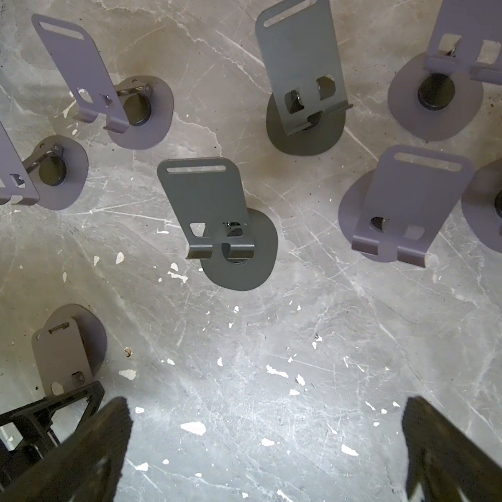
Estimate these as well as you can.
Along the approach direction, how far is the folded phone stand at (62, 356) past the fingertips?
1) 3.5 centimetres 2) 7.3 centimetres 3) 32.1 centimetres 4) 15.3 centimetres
4
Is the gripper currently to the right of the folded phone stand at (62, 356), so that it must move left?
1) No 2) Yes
2
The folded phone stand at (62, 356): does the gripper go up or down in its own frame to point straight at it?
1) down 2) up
1
